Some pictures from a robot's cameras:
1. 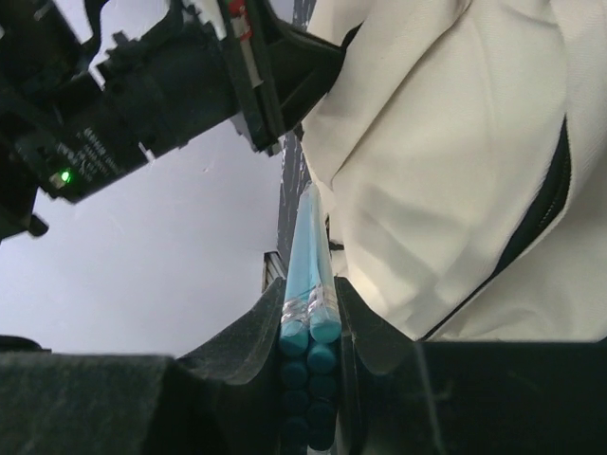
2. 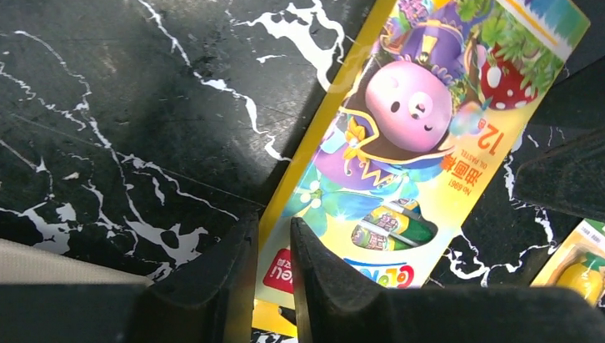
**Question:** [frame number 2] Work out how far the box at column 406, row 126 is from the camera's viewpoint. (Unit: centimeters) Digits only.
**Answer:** 15

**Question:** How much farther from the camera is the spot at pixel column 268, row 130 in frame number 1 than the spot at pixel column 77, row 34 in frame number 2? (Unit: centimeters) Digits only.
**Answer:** 14

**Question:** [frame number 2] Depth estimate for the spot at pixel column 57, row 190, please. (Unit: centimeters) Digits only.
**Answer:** 13

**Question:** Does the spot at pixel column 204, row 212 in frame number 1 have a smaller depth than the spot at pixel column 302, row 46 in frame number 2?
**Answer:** no

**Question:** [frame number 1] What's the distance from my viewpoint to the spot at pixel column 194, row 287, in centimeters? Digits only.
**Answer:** 79

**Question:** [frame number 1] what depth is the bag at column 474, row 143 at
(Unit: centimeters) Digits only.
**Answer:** 21

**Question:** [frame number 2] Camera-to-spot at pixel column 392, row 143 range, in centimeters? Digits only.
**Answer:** 15

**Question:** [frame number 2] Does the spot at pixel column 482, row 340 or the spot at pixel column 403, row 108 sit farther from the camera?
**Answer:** spot at pixel column 403, row 108

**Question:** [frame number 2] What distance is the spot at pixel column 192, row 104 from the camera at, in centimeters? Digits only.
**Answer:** 14

